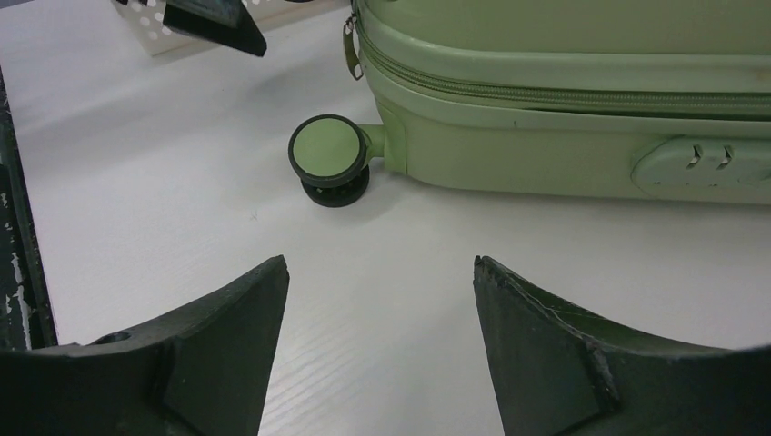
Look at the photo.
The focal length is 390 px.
Q1. Moving a pointer leftward across the image, is the caster wheel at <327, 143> reached after the zip at <644, 102>?
A1. Yes

Q2. Bucketing x into two bins where bin 0 is the left half, which does the part of the sage-green suitcase at <563, 97> fall in, column 1 or column 0?
A2. Column 1

Q3. Sweeping across the image from its right edge, which of the zip at <644, 102> or the caster wheel would the gripper draw level with first?
A3. The zip

Q4. Would a gripper nudging the sage-green suitcase at <563, 97> straight to the image's vertical midline push it left or right?
A4. Left

